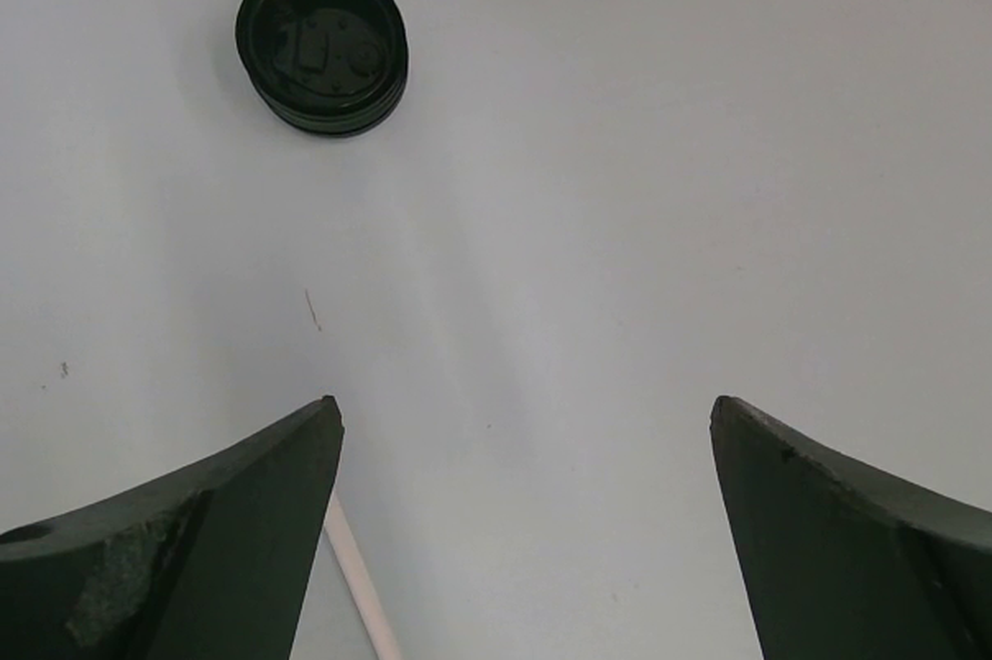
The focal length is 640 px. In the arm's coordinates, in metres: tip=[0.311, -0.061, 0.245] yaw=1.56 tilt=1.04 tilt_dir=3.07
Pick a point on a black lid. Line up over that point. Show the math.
Black lid: pixel (322, 46)
Where the gripper would land: (491, 429)
Gap right in the image ≈ -0.100 m
Gap up in the image ≈ 0.219 m
Image right, in the arm's axes = (cos(yaw), sin(yaw)) = (cos(1.56), sin(1.56)) = (0.011, 1.000)
Image up, in the arm's axes = (-sin(yaw), cos(yaw)) = (-1.000, 0.011)
Move = gap right × image right + gap up × image up = -0.100 × (0.011, 1.000) + 0.219 × (-1.000, 0.011) = (-0.220, -0.098) m
Target = tip + move = (0.311, -0.061) + (-0.220, -0.098) = (0.091, -0.159) m
Distance to move = √((-0.220)² + (-0.098)²) = 0.241 m
Lined up already (within 0.02 m)? 0.241 ≥ 0.02, so no
